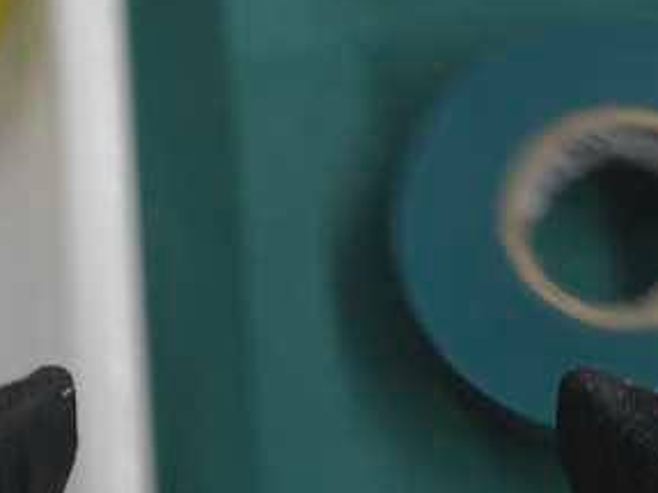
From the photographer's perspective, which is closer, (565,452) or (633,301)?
(565,452)

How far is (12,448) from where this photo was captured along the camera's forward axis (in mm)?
139

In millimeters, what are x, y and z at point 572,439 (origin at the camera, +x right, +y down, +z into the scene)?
(27, 21, 161)

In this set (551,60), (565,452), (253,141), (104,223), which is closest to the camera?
(565,452)

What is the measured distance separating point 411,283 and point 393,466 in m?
0.033

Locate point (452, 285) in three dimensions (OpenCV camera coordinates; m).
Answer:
(0.020, 0.006, 0.237)

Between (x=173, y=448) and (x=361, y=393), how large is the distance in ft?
0.111

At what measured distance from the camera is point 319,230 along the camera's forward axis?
26.1 cm

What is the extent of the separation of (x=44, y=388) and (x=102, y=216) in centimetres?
7.0

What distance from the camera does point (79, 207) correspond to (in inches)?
8.66

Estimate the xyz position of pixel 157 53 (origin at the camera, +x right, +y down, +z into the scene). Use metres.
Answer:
(-0.032, -0.036, 0.275)

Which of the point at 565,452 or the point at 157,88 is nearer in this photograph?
the point at 565,452

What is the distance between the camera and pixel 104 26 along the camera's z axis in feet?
0.766

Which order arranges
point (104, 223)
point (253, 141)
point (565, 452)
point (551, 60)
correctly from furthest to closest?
point (253, 141)
point (551, 60)
point (104, 223)
point (565, 452)

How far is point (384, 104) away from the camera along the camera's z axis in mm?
268

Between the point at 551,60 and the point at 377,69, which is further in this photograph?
the point at 377,69

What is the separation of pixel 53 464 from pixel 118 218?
69 mm

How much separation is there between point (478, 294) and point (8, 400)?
10.7 cm

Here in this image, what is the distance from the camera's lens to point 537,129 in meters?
0.244

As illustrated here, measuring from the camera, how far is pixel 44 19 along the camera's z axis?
275 millimetres

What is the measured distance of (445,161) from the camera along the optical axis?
244mm

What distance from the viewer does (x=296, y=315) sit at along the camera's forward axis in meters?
0.256

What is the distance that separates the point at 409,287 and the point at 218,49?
2.60 inches
